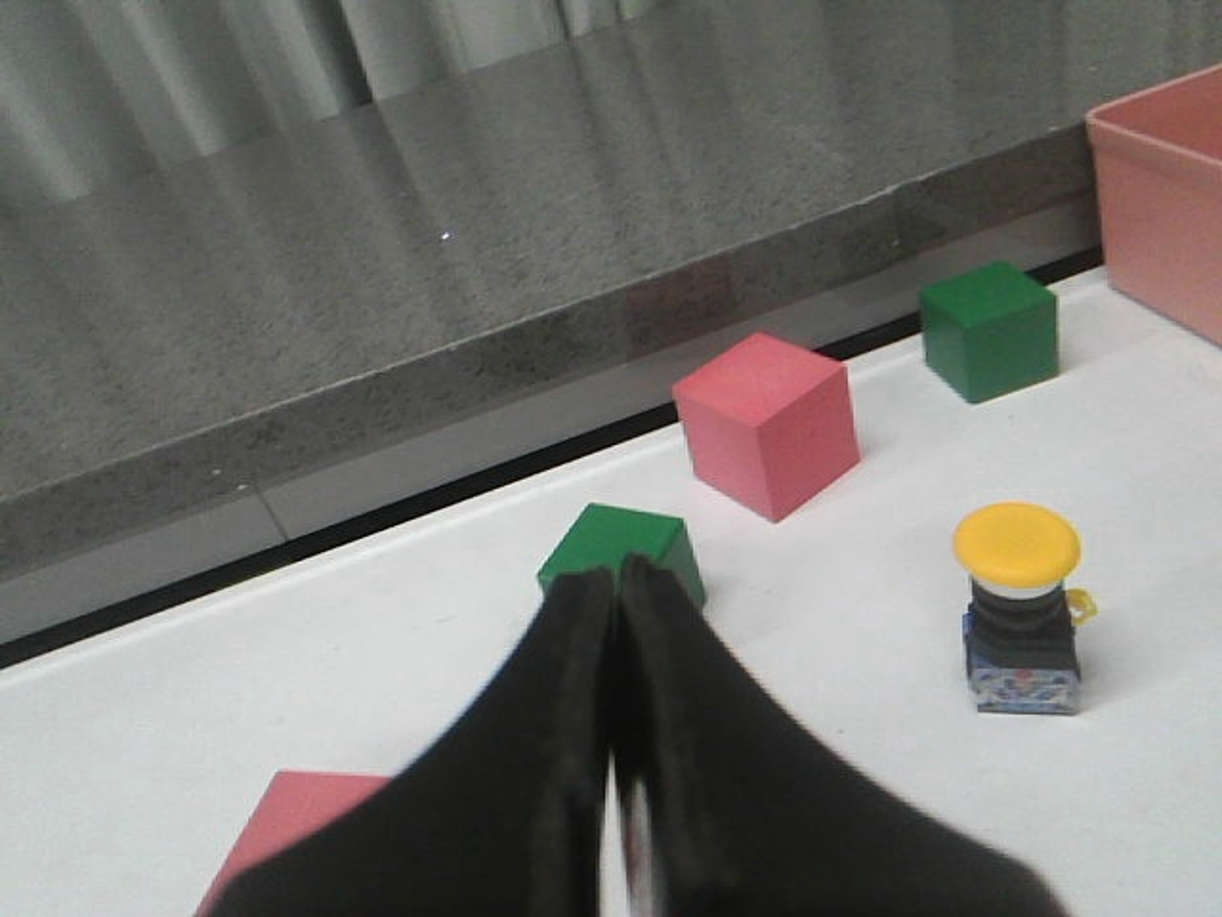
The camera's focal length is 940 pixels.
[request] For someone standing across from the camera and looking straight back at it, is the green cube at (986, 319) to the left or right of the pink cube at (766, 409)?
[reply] left
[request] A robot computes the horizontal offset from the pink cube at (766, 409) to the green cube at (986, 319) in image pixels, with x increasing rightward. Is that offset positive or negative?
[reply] positive
